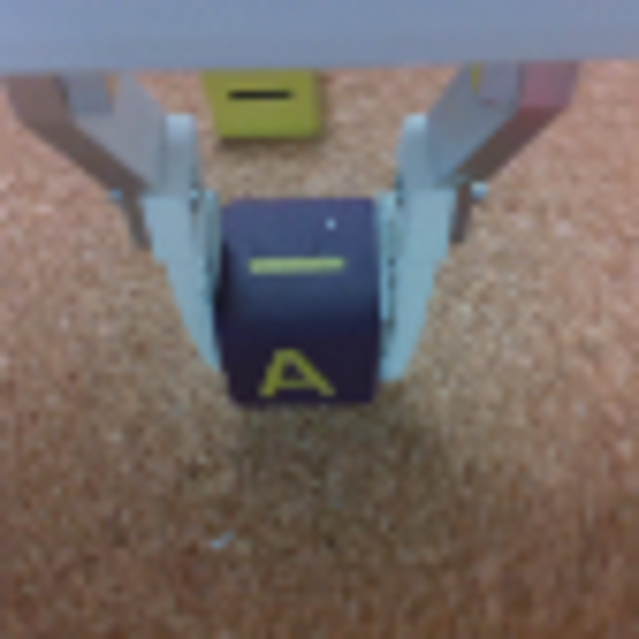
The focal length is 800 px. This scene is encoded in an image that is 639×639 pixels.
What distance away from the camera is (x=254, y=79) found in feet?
0.821

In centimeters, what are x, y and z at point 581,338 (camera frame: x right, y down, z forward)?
(6.9, 0.5, 21.9)

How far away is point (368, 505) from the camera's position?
0.198m

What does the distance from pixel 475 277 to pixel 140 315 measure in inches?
3.84

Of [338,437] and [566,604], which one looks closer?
[566,604]

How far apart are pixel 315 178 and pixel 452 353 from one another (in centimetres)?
7.6

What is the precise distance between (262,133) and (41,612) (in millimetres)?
158

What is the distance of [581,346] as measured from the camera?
21.8cm

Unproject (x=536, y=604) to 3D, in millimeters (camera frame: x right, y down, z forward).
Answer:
(47, 65, 183)

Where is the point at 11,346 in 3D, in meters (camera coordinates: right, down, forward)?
(-0.090, 0.007, 0.229)

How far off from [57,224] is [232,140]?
6.3 centimetres

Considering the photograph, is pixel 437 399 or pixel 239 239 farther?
pixel 437 399

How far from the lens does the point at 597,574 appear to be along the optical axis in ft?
0.610

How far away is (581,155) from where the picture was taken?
253 millimetres

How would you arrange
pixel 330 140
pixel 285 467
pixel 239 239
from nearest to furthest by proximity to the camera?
pixel 239 239
pixel 285 467
pixel 330 140

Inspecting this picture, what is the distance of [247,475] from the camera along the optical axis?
20.4 centimetres

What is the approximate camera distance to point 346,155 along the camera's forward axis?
261mm

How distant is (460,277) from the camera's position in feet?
0.761

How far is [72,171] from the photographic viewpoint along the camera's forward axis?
26.5cm

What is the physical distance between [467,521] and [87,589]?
0.092 m

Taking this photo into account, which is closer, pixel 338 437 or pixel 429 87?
pixel 338 437

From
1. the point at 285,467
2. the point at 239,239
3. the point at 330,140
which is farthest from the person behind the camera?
the point at 330,140

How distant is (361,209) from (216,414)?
0.234ft
